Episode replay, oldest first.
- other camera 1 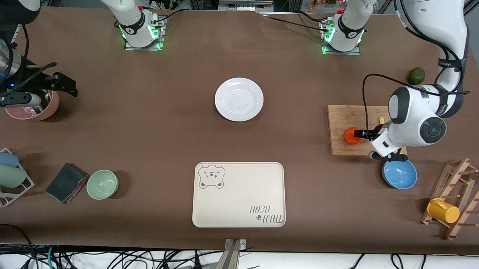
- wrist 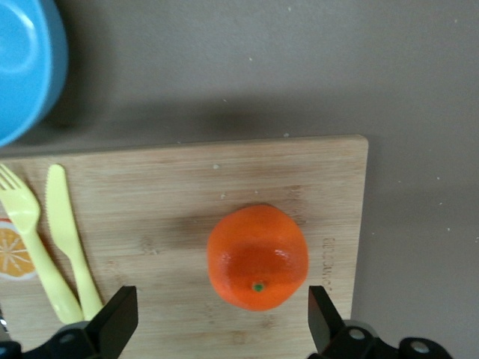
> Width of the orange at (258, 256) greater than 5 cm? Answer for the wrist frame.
yep
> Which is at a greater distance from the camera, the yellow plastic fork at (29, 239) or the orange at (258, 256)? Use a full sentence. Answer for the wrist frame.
Of the yellow plastic fork at (29, 239) and the orange at (258, 256), the one farther from the camera is the yellow plastic fork.
